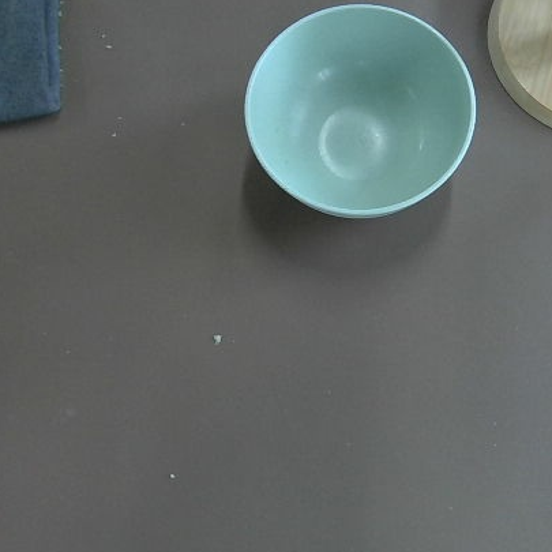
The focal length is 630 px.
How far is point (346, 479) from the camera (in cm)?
36.5
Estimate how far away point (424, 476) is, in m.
0.365
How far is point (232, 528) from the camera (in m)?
0.359
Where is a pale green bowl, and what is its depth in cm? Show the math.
Location: (360, 108)
Edge pixels: (283, 33), (437, 187)
Apparent span = √((437 − 283)² + (187 − 33)²) = 218 px
Actual span ≈ 13.2 cm
Distance = focal length × actual span / apparent span = 630 × 13.2 / 218 = 38.1 cm
